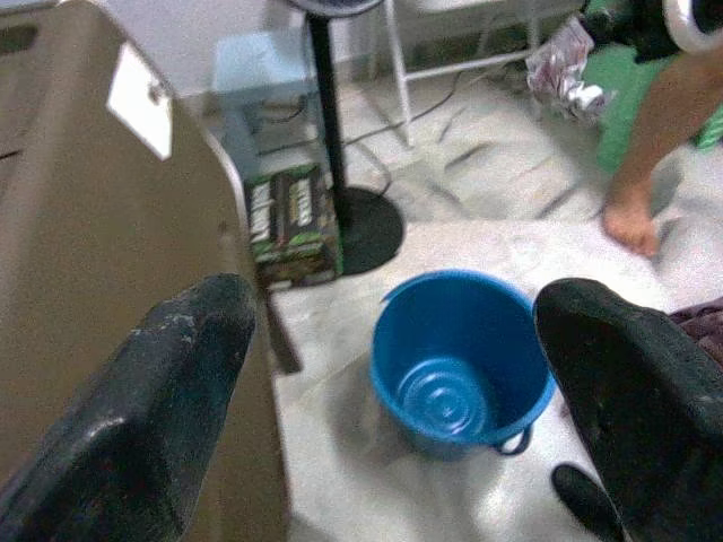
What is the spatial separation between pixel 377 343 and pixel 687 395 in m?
0.640

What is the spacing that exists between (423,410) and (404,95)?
0.820m

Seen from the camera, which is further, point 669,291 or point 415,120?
point 415,120

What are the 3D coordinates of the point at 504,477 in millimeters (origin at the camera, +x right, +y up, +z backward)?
(236, -343, -766)

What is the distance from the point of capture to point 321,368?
0.897 m

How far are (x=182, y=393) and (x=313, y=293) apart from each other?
0.941m

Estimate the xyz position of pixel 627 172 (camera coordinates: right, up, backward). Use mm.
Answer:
(595, 226, -1027)

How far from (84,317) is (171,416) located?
15.5 centimetres

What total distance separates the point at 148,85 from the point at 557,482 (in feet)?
2.621

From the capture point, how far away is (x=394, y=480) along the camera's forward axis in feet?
2.531

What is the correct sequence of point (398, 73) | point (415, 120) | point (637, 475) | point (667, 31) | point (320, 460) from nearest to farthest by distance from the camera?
point (637, 475) < point (667, 31) < point (320, 460) < point (398, 73) < point (415, 120)

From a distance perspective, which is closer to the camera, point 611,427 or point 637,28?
point 611,427

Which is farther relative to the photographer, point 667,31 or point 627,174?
point 627,174

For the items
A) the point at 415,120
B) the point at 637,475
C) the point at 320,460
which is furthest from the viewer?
the point at 415,120

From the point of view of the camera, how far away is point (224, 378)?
8.4 centimetres

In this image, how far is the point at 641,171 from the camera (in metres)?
1.004

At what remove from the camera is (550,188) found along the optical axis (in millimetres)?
1164

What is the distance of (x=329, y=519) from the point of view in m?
0.740

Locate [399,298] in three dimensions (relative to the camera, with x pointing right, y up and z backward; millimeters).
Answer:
(56, -42, -721)

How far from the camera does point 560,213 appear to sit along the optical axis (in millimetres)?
1107

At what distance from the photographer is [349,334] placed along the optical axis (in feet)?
3.076

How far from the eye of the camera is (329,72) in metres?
0.808

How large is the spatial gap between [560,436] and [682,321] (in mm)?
314
